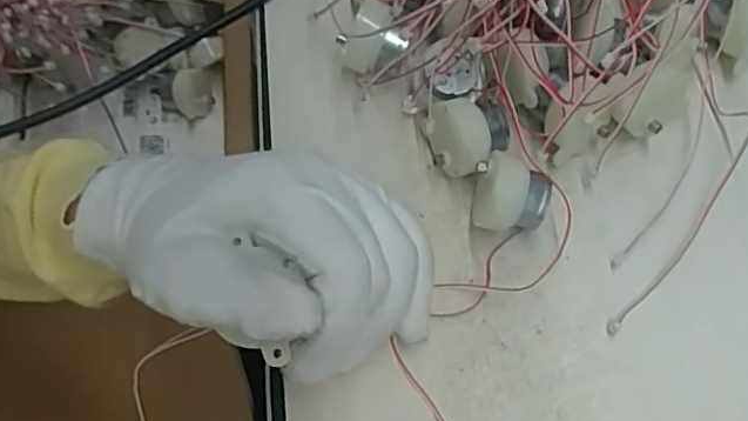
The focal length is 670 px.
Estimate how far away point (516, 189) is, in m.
0.268
